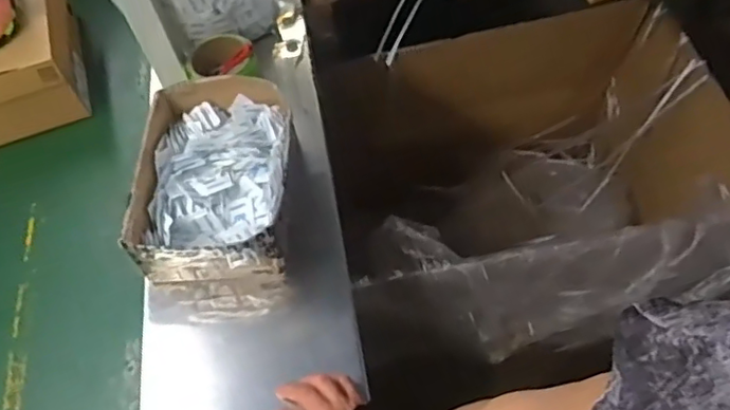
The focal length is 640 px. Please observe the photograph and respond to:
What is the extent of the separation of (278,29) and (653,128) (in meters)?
0.68

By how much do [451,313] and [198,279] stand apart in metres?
0.34

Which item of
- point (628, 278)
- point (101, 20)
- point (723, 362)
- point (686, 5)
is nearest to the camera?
point (723, 362)

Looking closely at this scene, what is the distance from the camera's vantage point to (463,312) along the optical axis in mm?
870

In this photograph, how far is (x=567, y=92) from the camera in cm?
139.1

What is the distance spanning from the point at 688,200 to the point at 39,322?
3.263ft

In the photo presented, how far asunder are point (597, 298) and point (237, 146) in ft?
1.74

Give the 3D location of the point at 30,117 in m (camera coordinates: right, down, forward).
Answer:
(-0.459, -0.120, 0.882)

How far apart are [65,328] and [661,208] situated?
1.02 meters

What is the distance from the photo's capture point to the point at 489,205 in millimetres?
1290

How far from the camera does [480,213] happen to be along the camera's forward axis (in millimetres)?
1288

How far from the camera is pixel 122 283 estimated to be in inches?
29.50

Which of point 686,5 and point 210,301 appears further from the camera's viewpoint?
point 686,5

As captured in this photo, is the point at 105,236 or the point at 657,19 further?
the point at 657,19

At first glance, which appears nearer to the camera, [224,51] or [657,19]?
[224,51]

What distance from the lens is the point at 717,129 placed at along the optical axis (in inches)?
38.60

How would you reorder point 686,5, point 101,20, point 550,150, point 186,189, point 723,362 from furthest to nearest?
point 550,150 > point 686,5 > point 101,20 > point 186,189 > point 723,362

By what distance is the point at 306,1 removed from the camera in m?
1.03

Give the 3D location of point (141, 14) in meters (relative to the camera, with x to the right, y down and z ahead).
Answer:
(-0.274, -0.234, 0.787)

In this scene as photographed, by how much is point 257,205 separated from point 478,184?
2.264 ft

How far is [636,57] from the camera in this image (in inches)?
47.33

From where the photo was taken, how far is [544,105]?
144.0 cm

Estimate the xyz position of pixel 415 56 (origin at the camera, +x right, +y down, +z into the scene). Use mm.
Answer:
(96, -285, 1234)
